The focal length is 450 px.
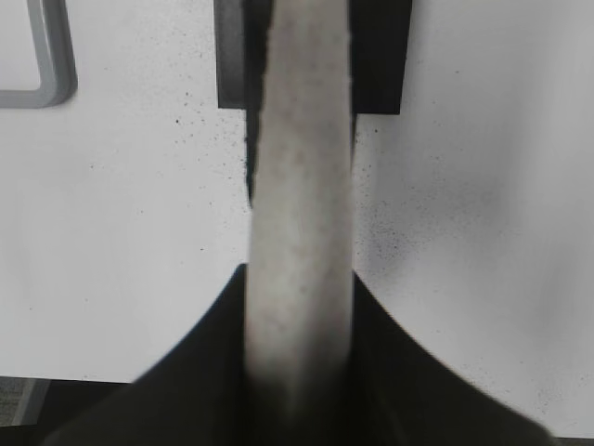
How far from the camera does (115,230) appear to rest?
22.7 cm

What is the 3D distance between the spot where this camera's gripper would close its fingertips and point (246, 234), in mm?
107

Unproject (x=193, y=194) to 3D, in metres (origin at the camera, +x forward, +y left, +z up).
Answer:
(0.218, 0.050, 0.005)

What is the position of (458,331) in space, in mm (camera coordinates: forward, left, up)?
(243, -85, -66)

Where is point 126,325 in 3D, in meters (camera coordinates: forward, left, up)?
(0.251, 0.094, -0.065)

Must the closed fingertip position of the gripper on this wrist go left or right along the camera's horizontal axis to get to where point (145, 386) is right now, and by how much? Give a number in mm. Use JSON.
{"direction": "left", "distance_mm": 22}

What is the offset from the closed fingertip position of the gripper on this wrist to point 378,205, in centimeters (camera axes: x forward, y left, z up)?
(9.5, -3.9, 2.6)

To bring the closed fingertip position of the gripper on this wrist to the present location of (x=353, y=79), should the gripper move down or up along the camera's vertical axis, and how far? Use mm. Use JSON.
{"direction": "up", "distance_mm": 78}

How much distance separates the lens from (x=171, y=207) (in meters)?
0.221

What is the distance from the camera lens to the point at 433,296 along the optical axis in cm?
23.5

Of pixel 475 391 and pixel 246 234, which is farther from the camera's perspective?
pixel 246 234

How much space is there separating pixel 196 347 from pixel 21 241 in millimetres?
195

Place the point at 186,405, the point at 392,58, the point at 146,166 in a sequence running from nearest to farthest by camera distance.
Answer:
1. the point at 186,405
2. the point at 392,58
3. the point at 146,166

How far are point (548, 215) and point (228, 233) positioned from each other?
5.99 inches

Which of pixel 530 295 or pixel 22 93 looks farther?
pixel 530 295

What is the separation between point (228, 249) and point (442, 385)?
170 mm

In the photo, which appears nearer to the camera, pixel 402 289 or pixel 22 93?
pixel 22 93

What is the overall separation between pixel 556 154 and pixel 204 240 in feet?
0.549

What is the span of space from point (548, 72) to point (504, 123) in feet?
0.082

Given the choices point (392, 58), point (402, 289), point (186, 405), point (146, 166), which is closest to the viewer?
point (186, 405)

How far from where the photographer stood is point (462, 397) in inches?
2.56

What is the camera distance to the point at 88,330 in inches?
9.97

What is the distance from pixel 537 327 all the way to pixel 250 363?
214 mm

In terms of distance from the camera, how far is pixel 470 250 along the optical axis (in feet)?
0.733

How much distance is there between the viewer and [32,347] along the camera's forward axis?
26.0 centimetres

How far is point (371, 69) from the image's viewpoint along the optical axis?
0.616 ft

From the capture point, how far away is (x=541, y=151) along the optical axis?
7.96 inches
